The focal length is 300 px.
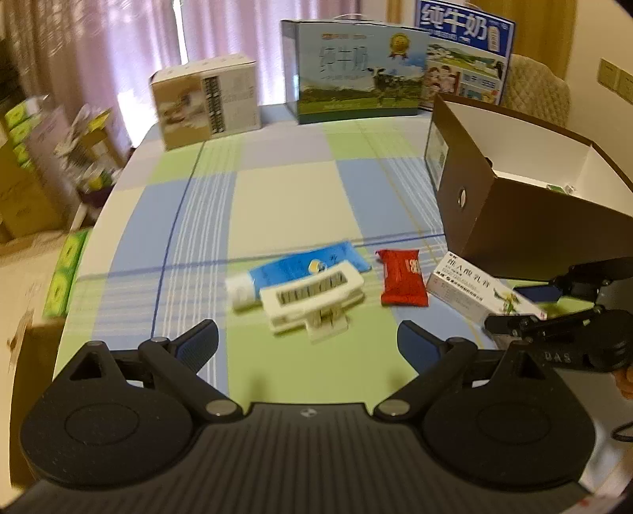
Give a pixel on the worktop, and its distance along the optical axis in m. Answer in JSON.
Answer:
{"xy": [285, 190], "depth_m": 0.377}

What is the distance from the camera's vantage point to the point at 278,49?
1175 mm

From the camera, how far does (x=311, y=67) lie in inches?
17.39

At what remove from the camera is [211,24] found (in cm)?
100.3

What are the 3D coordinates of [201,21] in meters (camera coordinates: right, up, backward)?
(-0.492, 1.054, -0.979)

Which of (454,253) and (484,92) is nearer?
(454,253)

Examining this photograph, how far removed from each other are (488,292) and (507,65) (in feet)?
1.821

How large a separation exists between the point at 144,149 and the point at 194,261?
336 millimetres

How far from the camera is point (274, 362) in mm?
223

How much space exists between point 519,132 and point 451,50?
26.8cm

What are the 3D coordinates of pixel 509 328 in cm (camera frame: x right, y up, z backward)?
(16.5, -6.3, -19.7)

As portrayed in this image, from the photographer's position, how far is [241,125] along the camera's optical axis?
49.0 cm

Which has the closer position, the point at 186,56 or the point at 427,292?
the point at 427,292

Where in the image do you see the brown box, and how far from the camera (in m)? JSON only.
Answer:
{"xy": [514, 221], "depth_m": 0.219}

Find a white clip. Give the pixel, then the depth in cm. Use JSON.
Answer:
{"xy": [312, 299], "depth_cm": 23.2}

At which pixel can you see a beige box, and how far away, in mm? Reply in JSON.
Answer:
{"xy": [205, 98], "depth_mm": 427}

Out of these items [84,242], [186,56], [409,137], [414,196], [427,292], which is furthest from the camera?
[186,56]

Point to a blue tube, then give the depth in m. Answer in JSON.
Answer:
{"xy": [292, 277], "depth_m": 0.266}

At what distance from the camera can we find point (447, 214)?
1.038 feet

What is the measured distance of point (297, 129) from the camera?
50.5 cm

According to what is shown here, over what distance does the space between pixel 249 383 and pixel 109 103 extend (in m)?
1.566

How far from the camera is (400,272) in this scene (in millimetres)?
260

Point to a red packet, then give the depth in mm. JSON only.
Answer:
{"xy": [403, 282], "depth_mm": 256}
